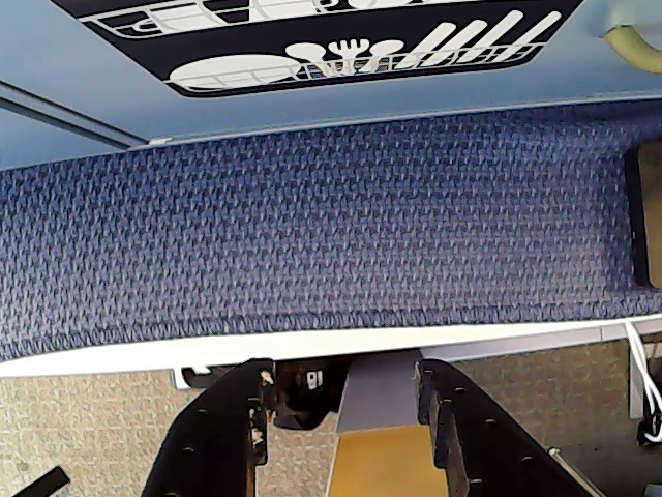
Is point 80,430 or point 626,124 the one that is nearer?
point 626,124

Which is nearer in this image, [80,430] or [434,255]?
[434,255]

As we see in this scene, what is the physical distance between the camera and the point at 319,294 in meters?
0.280

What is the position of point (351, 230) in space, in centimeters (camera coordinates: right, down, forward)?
(-0.1, -0.6, 27.7)

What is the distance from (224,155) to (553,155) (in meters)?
0.133

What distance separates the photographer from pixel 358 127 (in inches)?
10.79

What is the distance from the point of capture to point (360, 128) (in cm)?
27.4

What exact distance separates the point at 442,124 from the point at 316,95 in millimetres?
58

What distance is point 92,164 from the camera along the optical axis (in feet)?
0.901

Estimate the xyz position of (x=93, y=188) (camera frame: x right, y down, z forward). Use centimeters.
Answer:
(-10.8, -2.3, 27.5)

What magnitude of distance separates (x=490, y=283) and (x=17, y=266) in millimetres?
200

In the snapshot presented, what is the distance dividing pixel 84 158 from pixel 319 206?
0.100 m

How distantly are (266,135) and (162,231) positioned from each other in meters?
0.058

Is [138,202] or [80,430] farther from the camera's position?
[80,430]

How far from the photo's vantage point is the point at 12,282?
282 mm

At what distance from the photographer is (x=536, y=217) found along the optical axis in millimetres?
275

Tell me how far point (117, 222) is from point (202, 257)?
3.8 centimetres

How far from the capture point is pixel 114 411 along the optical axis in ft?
3.227

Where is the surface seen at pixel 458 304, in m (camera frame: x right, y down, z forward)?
(0.043, 0.025, 0.281)

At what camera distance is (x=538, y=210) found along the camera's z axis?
27.5cm

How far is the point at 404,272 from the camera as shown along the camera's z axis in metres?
0.279
